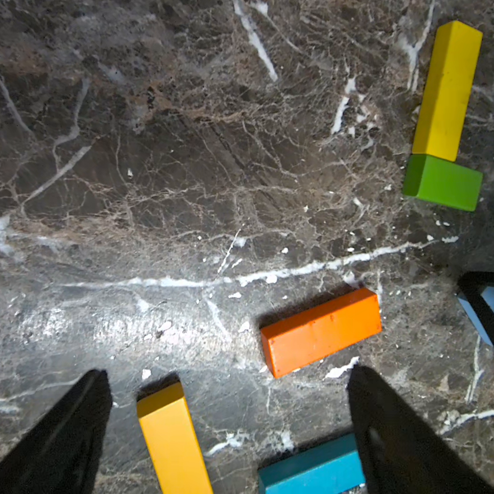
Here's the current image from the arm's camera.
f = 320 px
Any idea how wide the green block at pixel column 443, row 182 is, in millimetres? 31 mm.
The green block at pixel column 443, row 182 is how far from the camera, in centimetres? 23.8 cm.
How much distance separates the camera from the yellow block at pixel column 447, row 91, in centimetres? 23.1 cm.
